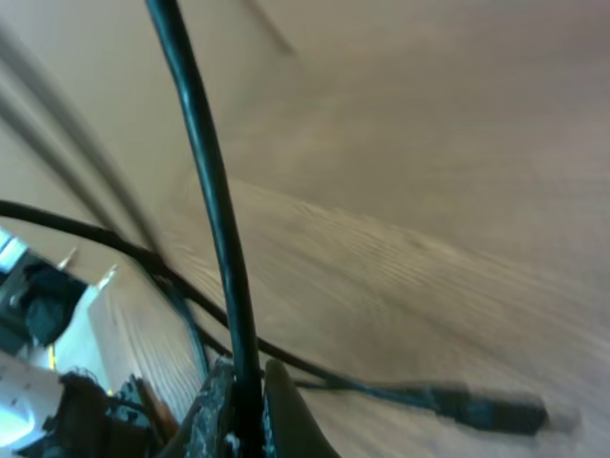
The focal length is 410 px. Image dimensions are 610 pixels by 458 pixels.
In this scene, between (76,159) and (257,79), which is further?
(257,79)

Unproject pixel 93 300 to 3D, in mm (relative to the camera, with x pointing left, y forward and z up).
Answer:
(506, 937, -172)

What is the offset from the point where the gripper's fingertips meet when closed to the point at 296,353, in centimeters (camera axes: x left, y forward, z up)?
(0.0, 36.8, -10.4)

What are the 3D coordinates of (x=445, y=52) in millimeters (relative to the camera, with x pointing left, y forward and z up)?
(-206, 632, 261)

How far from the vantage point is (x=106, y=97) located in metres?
0.868

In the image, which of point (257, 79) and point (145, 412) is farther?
point (257, 79)

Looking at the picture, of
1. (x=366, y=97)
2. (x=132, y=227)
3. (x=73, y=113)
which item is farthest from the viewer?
(x=132, y=227)

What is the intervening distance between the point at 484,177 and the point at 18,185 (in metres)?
0.871

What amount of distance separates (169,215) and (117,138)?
0.696ft

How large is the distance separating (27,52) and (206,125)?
935 mm

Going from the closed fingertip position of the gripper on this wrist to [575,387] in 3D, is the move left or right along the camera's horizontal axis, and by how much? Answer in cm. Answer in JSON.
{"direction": "right", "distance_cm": 19.2}

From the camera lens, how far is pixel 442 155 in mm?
507

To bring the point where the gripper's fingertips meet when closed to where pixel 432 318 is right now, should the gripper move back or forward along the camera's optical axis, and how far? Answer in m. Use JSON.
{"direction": "forward", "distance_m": 0.296}

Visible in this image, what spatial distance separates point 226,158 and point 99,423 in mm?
631

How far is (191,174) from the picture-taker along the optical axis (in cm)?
100.6

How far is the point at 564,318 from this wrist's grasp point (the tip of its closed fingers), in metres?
0.310

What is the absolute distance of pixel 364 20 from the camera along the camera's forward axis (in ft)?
2.668

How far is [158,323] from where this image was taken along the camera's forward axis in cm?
68.8

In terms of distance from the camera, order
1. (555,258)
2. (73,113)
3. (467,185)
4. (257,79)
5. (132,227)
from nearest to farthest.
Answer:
(555,258) < (467,185) < (73,113) < (132,227) < (257,79)

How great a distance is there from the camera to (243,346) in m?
0.085

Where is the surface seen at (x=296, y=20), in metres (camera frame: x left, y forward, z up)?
(0.020, 0.936, 0.473)

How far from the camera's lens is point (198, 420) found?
0.211ft

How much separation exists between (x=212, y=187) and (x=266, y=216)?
591 millimetres

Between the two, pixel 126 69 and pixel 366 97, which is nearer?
pixel 366 97

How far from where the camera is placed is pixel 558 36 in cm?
50.8

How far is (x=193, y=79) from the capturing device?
7.6 centimetres

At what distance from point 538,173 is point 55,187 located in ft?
2.903
